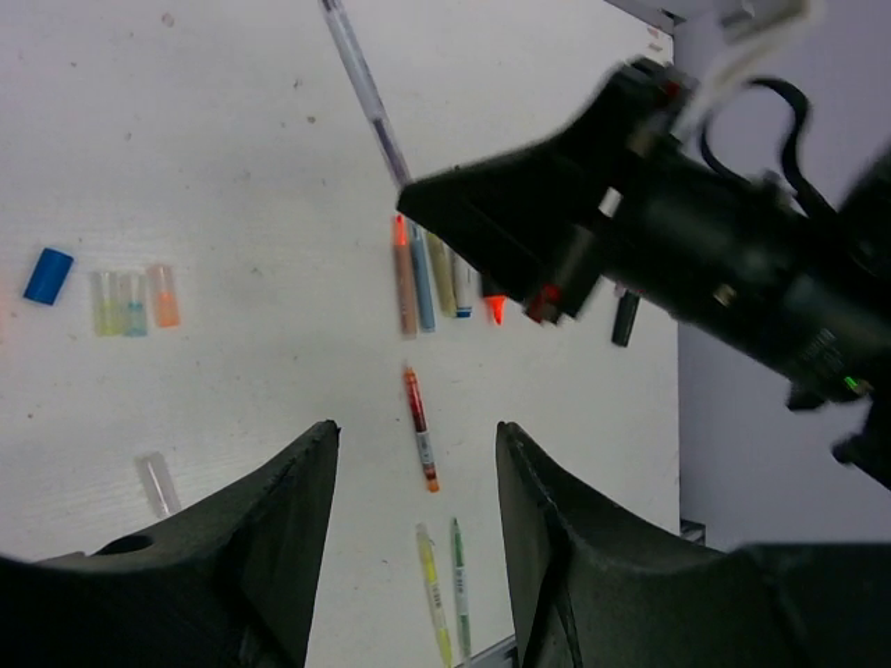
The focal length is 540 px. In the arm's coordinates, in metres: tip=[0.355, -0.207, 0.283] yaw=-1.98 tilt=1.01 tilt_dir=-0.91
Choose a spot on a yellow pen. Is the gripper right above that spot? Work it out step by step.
Yellow pen: at (425, 549)
Going straight down, the gripper lands at: (190, 371)
Offset right in the picture: about 0.197 m
Offset up in the picture: about -0.167 m
Picture right, in the arm's axes = (cos(yaw), sin(yaw)) = (cos(-1.98), sin(-1.98)) = (-0.398, -0.917)
Picture up, in the arm's axes = (-sin(yaw), cos(yaw)) = (0.917, -0.398)
Move = offset right * picture right + offset up * picture up = 0.197 * (-0.398, -0.917) + (-0.167) * (0.917, -0.398) = (-0.232, -0.114) m
Target = tip + move = (0.355, -0.207) + (-0.232, -0.114) = (0.123, -0.321) m
Distance to move = sqrt((-0.232)^2 + (-0.114)^2) = 0.258 m
Lined up (within 0.02 m)? 0.258 >= 0.02, so no
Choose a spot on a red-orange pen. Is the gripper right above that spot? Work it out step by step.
Red-orange pen: at (412, 390)
Going straight down, the gripper lands at: (190, 371)
Offset right in the picture: about 0.177 m
Offset up in the picture: about -0.022 m
Picture right, in the arm's axes = (cos(yaw), sin(yaw)) = (cos(-1.98), sin(-1.98)) = (-0.398, -0.917)
Picture up, in the arm's axes = (-sin(yaw), cos(yaw)) = (0.917, -0.398)
Move = offset right * picture right + offset up * picture up = 0.177 * (-0.398, -0.917) + (-0.022) * (0.917, -0.398) = (-0.091, -0.154) m
Target = tip + move = (0.355, -0.207) + (-0.091, -0.154) = (0.264, -0.361) m
Distance to move = sqrt((-0.091)^2 + (-0.154)^2) = 0.179 m
Lined up (within 0.02 m)? 0.179 >= 0.02, so no
